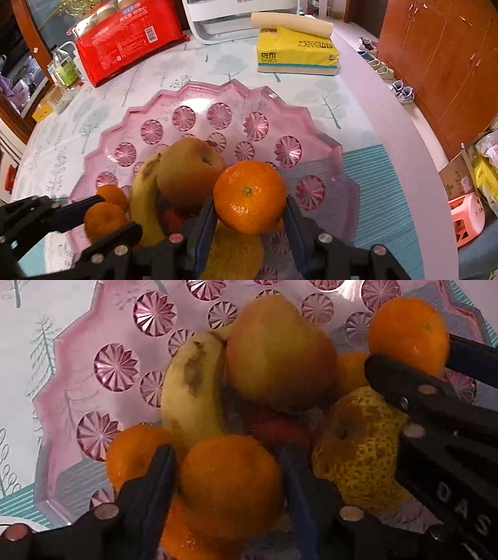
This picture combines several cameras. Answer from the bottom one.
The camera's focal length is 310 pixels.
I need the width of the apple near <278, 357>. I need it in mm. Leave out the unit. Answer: 63
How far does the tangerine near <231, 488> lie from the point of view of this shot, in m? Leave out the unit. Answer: 0.095
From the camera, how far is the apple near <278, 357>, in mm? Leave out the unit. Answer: 153
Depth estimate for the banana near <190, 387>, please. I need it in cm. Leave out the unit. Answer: 17.2
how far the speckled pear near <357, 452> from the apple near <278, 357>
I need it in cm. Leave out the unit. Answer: 6.1
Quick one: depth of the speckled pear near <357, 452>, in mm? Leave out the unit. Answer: 135
